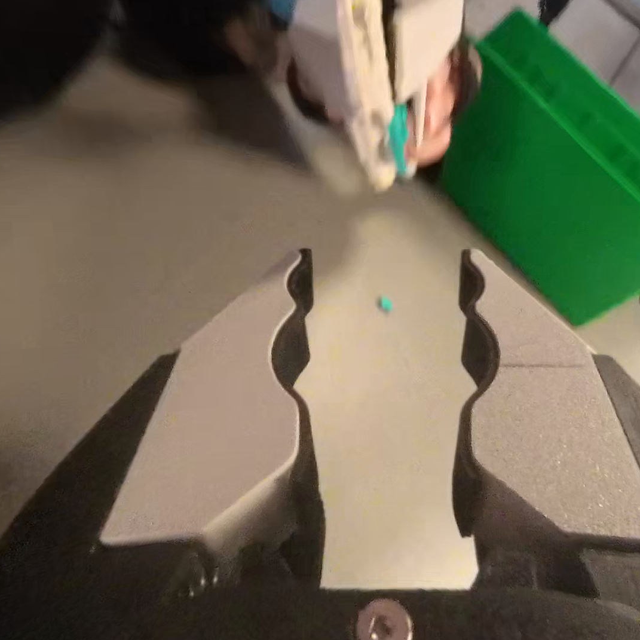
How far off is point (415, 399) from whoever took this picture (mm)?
About 243 millimeters
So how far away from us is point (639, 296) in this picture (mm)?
About 421 millimeters
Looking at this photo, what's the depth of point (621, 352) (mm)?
About 352 millimeters
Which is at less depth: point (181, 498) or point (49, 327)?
Point (181, 498)
